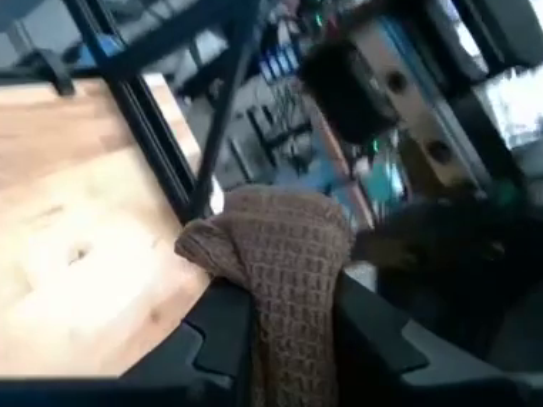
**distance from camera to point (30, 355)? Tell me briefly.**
It's about 34.8 centimeters away.

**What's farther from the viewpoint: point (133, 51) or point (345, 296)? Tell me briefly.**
It's point (133, 51).

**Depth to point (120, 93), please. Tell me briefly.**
The depth is 61.6 centimeters.

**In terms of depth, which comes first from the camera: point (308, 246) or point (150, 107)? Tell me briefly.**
Pretty sure it's point (308, 246).

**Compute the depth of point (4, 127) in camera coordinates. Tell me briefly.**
About 41.4 centimeters.

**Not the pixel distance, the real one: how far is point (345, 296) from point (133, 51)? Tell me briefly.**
Roughly 58.2 centimeters.

